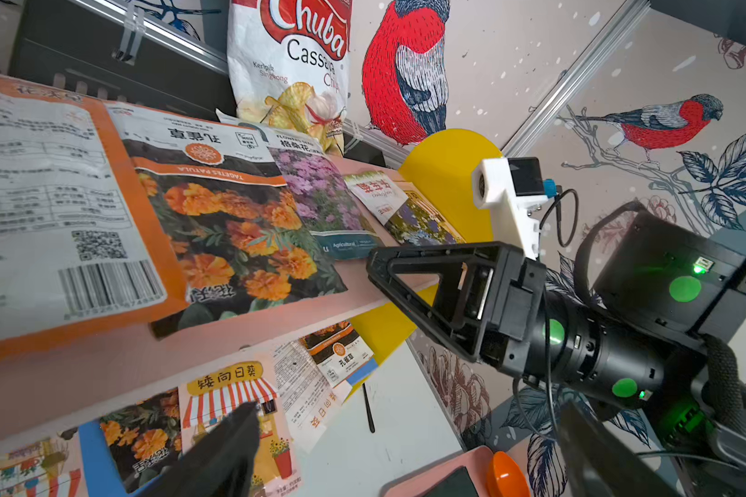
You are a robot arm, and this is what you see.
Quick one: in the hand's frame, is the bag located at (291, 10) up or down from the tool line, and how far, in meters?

It's 0.141 m up.

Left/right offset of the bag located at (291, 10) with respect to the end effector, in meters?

Close to 0.120 m left.

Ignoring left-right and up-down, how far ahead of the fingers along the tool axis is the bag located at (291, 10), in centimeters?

About 31.7 cm.

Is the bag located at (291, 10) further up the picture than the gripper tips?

Yes.

